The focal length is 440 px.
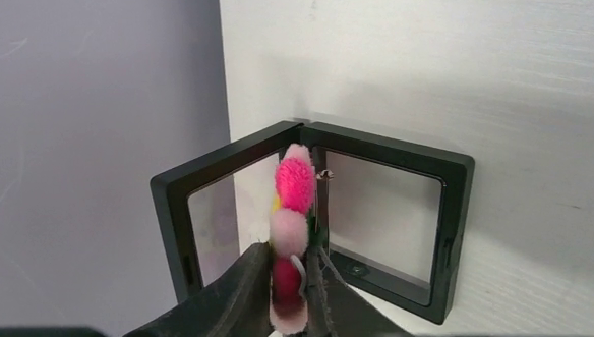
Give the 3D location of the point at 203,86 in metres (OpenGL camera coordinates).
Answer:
(-0.047, 0.041, -0.225)

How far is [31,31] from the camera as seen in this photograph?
163 mm

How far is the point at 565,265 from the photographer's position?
136 millimetres

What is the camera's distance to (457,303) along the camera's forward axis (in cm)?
16.8

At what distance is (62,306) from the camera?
7.92 inches

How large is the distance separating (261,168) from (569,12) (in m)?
0.133

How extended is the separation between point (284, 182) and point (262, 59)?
0.242ft

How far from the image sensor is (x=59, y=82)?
17.6 cm

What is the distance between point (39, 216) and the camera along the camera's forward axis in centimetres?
18.2

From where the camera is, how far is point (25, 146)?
6.75 inches

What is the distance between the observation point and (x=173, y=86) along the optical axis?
0.705ft

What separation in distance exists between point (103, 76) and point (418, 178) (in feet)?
0.443

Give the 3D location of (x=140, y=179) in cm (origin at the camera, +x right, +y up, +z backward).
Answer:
(-7.6, -0.6, -21.6)

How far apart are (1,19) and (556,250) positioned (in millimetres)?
201

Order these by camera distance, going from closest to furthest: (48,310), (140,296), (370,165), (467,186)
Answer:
(467,186)
(370,165)
(48,310)
(140,296)

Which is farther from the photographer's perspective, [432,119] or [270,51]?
[270,51]

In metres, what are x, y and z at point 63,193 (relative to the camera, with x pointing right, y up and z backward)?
(-0.100, -0.011, -0.188)

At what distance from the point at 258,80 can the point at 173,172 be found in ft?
0.226

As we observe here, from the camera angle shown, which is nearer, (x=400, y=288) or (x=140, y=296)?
(x=400, y=288)

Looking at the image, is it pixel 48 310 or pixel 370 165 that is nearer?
pixel 370 165

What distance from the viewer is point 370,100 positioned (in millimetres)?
162

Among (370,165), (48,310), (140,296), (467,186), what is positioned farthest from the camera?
(140,296)

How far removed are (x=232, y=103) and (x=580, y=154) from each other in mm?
144
